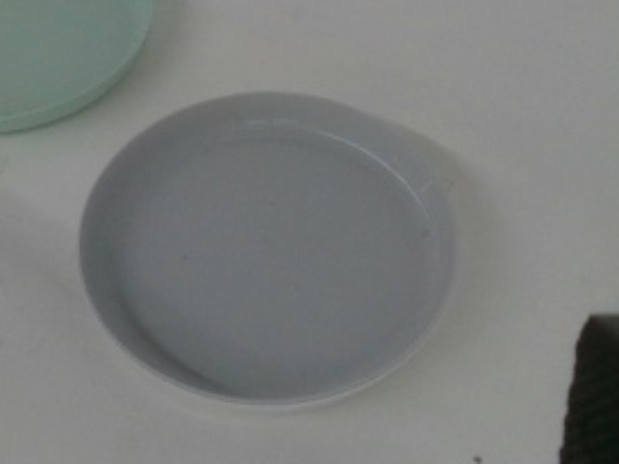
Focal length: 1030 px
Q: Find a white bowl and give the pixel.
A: (267, 396)
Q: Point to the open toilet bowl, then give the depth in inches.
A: not visible
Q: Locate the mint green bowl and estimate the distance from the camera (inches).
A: (3, 26), 25.5 inches
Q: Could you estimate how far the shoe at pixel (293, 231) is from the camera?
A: shoe not visible
